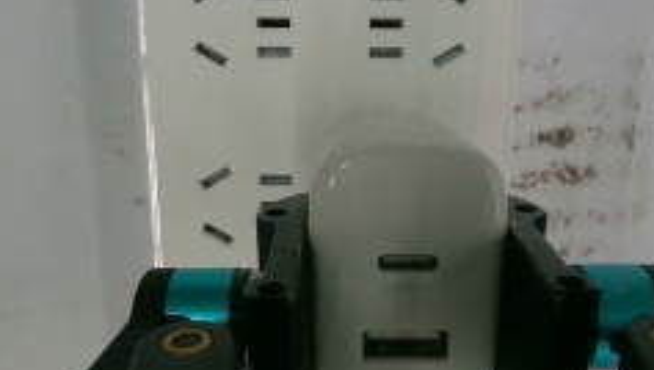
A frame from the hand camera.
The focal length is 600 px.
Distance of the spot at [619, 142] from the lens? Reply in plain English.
Somewhere near 0.169 m.
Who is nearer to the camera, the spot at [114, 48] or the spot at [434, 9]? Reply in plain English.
Should be the spot at [434, 9].
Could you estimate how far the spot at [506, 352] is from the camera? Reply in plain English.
It's about 0.093 m away.
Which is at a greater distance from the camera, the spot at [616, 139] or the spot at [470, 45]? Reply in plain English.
Farther: the spot at [616, 139]
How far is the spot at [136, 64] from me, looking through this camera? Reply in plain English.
Its depth is about 0.165 m.
